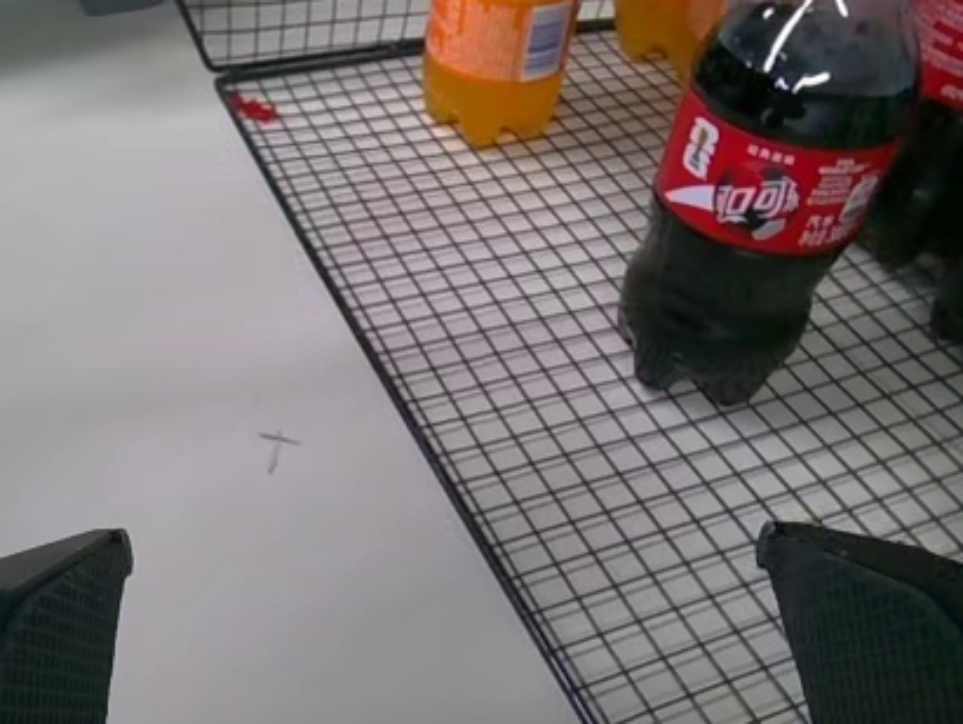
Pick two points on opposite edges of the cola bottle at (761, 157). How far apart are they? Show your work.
Real size ≈ 5.8 cm
Edge pixels: (675, 123), (869, 199)
Apparent size = √((869 - 675)² + (199 - 123)²) = 208 px
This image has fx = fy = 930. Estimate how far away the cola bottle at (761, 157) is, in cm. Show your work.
Distance = focal length × real size / apparent size = 930 × 5.8 / 208 = 25.9 cm
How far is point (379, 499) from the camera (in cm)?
28.0
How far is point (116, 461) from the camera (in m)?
0.282
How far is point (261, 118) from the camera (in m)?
0.408
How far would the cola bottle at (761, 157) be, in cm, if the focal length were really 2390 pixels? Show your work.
Distance = focal length × real size / apparent size = 2390 × 5.8 / 208 = 66.6 cm
